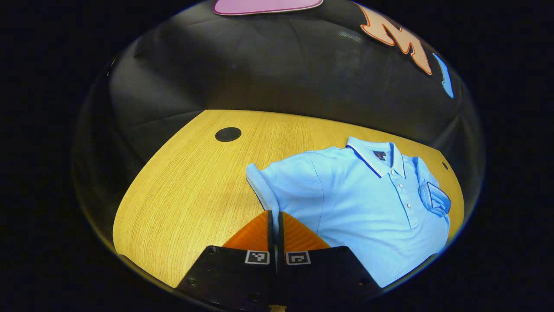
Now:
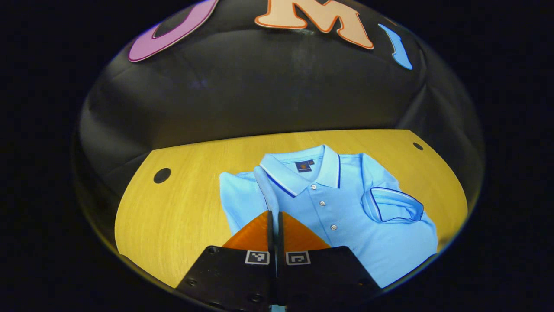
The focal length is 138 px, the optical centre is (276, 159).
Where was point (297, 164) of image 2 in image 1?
[374, 152]
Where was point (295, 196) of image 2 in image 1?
[381, 176]
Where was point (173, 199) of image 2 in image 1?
[251, 161]
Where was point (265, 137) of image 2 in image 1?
[339, 123]
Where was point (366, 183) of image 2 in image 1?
[420, 179]
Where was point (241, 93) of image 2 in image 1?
[335, 77]
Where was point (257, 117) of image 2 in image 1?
[340, 103]
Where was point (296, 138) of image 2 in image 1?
[365, 132]
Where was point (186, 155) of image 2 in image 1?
[258, 120]
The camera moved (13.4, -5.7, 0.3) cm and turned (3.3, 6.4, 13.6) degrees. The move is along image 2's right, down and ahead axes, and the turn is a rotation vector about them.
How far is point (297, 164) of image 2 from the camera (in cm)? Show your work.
Same point in image 1: (374, 152)
Lens distortion: too large to triangulate
Depth ≈ 27.0 cm
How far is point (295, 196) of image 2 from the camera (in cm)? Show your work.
Same point in image 1: (381, 176)
Lens distortion: too large to triangulate
Depth ≈ 21.0 cm
